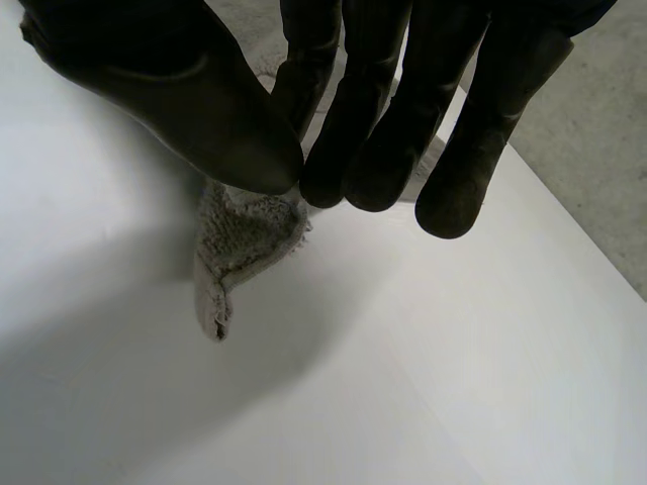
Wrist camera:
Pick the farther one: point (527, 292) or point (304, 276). point (527, 292)
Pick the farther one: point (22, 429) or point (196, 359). point (196, 359)
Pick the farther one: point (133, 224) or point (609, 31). point (609, 31)
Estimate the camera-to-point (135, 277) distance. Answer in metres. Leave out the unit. 0.157
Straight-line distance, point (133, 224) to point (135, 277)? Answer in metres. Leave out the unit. 0.025
